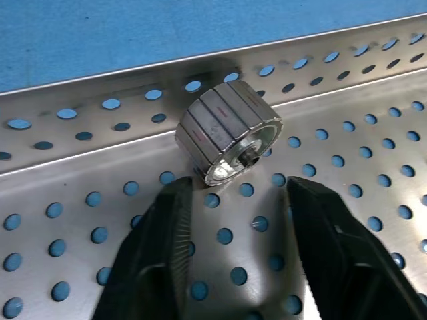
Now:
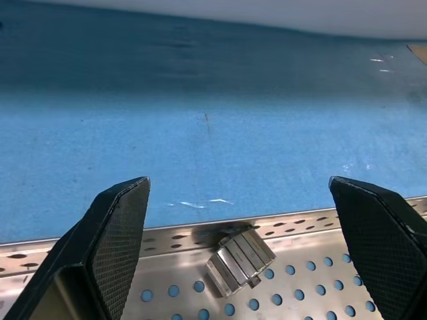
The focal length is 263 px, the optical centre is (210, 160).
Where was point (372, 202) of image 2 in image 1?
on the gripper
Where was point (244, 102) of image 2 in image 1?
out of view
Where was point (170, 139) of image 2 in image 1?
[135, 2]
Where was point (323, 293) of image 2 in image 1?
[367, 160]
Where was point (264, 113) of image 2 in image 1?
out of view
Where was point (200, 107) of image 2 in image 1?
out of view
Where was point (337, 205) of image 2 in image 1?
on the gripper
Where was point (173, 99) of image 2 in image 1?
out of view
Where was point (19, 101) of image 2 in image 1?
out of view
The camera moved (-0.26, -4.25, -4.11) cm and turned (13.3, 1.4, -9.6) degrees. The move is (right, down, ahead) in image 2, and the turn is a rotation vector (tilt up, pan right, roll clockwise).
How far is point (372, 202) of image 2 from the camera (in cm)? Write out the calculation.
Match in image 1: it moves with the camera, so can't triangulate
Estimated depth ≈ 7.6 cm
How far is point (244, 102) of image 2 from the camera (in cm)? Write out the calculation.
Match in image 1: out of view, so can't triangulate
Estimated depth ≈ 24.7 cm
